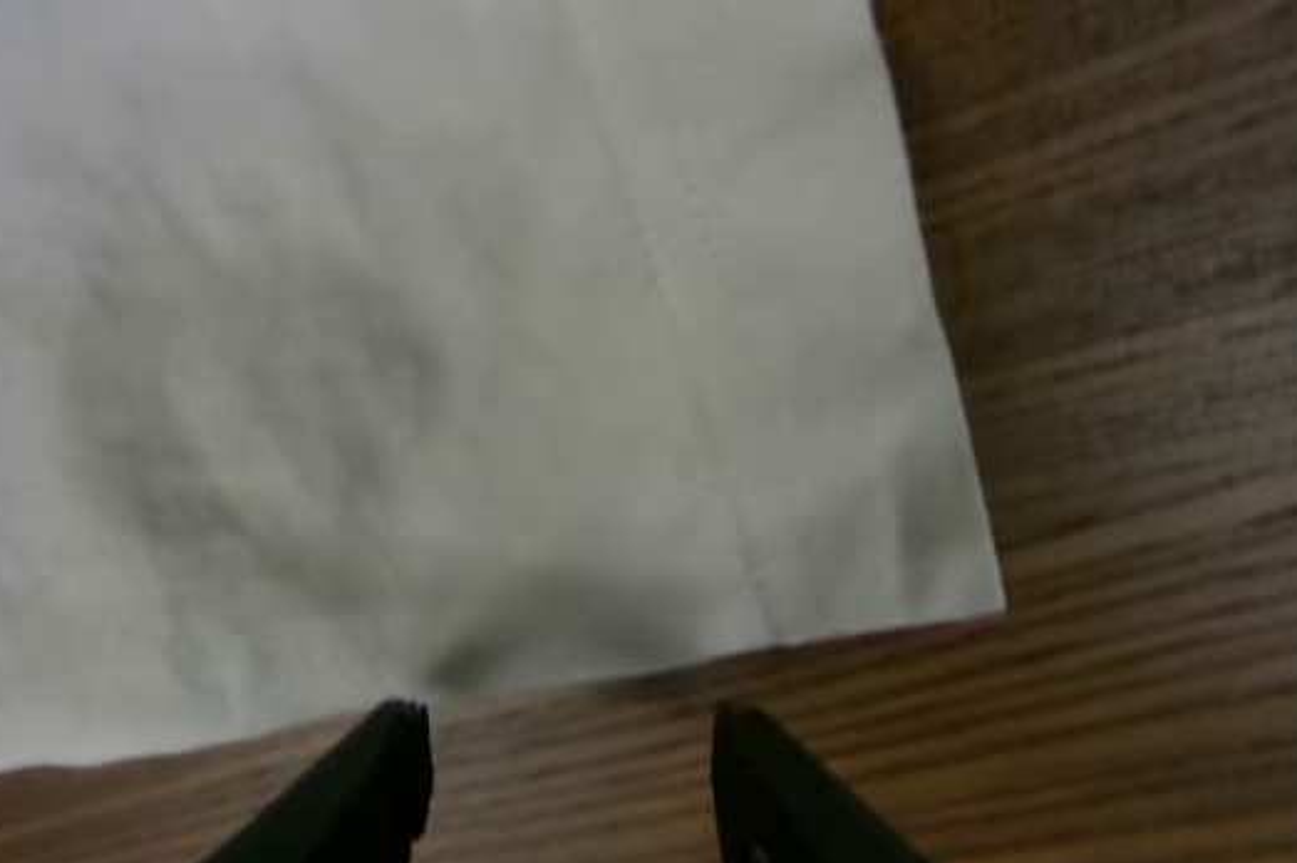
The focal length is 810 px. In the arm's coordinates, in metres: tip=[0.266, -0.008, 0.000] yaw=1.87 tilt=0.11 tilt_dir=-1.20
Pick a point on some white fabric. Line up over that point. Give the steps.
White fabric: pixel (370, 370)
Spot straight below the gripper: (577, 685)
Error right in the picture ≈ -0.025 m
Error up in the picture ≈ 0.039 m
Picture right, in the arm's axes = (cos(yaw), sin(yaw)) = (cos(1.87), sin(1.87)) = (-0.295, 0.956)
Picture up, in the arm's axes = (-sin(yaw), cos(yaw)) = (-0.956, -0.295)
Move = error right × picture right + error up × picture up = -0.025 × (-0.295, 0.956) + 0.039 × (-0.956, -0.295) = (-0.030, -0.035) m
New position = tip + move = (0.266, -0.008) + (-0.030, -0.035) = (0.236, -0.043) m
Length of the move = √((-0.030)² + (-0.035)²) = 0.046 m
Lined up already (within 0.02 m)? 0.046 ≥ 0.02, so no
